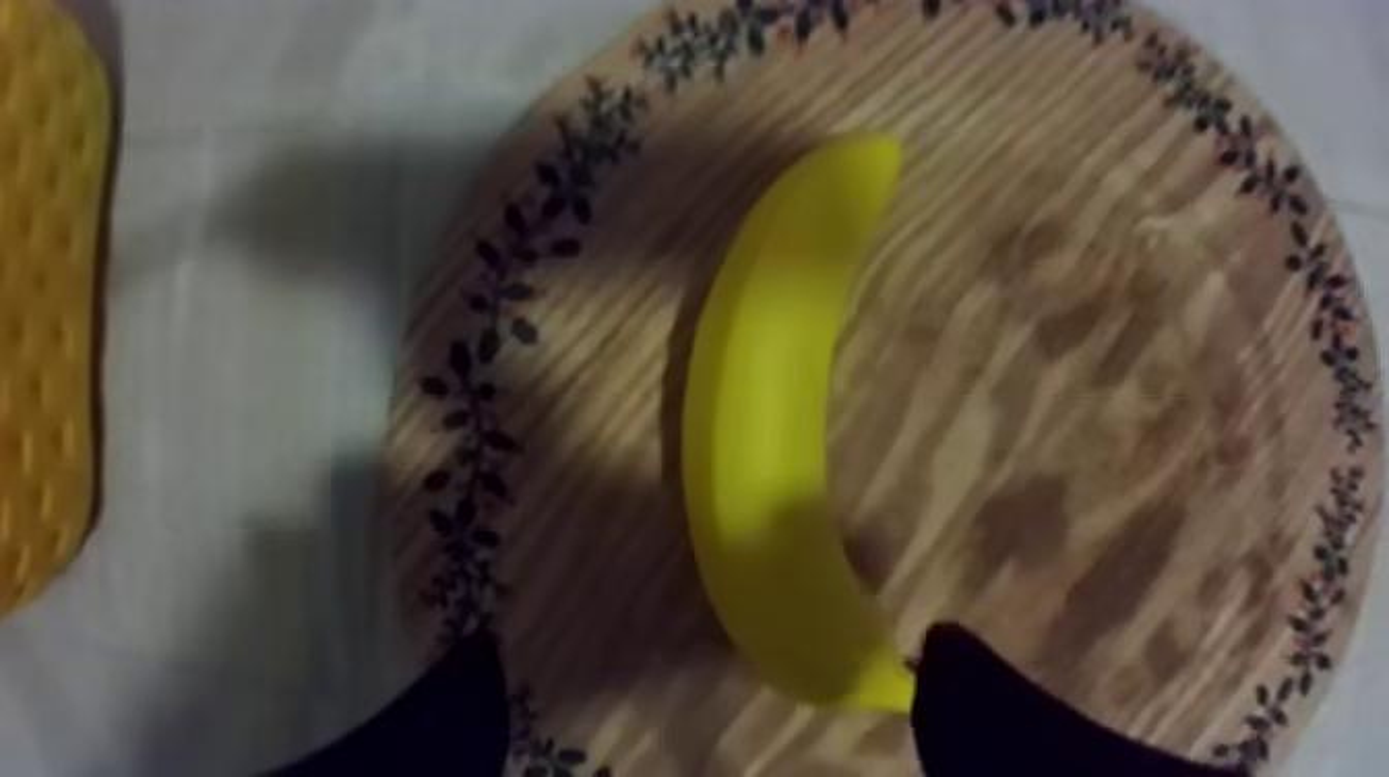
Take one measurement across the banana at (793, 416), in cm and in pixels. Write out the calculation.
Physical size: about 14.7 cm
Edge pixels: (788, 169), (800, 698)
Size in the image = sqrt((800 - 788)^2 + (698 - 169)^2) = 529 px
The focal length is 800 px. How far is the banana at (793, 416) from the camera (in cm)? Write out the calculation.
Depth = focal length * physical size / size in the image = 800 * 14.7 / 529 = 22.2 cm
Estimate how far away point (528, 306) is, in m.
0.22
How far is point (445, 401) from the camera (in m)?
0.22
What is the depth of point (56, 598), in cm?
22.0
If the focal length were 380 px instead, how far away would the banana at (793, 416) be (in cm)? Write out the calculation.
Depth = focal length * physical size / size in the image = 380 * 14.7 / 529 = 10.6 cm
